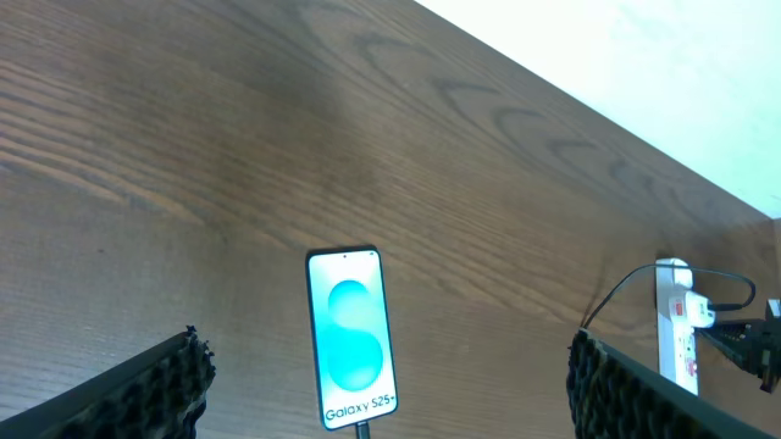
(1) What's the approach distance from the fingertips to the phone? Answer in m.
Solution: 0.229m more.
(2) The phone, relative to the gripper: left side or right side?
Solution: It's left for the phone.
